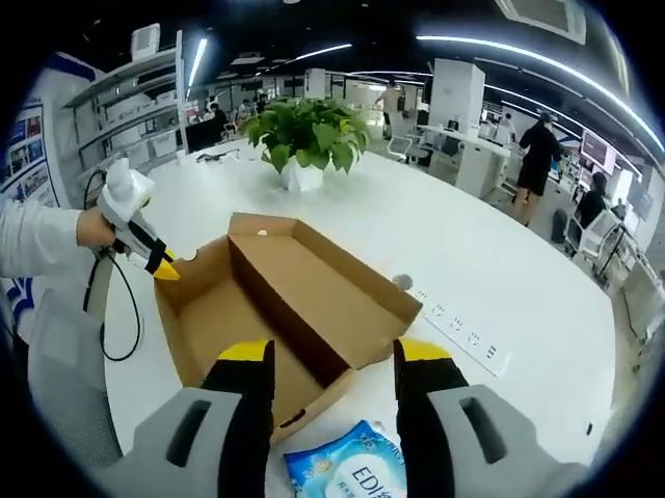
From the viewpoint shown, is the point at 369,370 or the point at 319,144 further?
the point at 319,144

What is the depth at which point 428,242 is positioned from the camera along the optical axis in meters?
0.482

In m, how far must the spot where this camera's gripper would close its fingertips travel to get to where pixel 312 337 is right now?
0.120

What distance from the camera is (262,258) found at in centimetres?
31.7

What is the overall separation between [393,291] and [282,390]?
0.216 m

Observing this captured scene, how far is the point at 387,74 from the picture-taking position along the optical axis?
4.692 metres

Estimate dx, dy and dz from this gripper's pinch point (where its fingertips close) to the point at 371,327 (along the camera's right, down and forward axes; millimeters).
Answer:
(37, 51, 138)

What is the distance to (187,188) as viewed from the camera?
0.749 m

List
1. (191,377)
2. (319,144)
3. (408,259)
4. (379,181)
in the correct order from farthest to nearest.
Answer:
(379,181) > (319,144) > (408,259) > (191,377)

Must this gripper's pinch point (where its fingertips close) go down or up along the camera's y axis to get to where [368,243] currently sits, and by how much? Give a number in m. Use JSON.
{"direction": "up", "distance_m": 0.060}

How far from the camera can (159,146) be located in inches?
60.49

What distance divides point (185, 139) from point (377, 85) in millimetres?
5721

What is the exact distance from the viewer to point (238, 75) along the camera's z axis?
4518 millimetres

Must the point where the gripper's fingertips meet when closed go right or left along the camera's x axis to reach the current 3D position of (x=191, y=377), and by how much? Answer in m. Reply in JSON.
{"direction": "left", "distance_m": 0.177}

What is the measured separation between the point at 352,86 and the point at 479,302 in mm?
6985

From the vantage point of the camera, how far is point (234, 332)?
291 mm

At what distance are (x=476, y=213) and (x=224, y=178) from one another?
960 mm

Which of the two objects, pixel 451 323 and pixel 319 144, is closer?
pixel 451 323

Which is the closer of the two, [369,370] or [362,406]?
[362,406]

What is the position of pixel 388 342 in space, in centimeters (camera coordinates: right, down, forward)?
(6.7, 12.0, 24.4)

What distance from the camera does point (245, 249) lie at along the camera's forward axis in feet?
1.053

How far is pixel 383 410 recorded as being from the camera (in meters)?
0.212

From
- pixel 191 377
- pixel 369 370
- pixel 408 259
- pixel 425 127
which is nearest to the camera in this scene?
pixel 191 377

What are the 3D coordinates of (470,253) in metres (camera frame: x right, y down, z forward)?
(0.326, 0.020, 0.451)

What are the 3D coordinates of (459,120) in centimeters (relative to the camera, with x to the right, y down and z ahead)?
(285.9, -283.1, 377.1)

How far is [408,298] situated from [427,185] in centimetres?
61.0

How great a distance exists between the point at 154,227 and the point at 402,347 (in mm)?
747
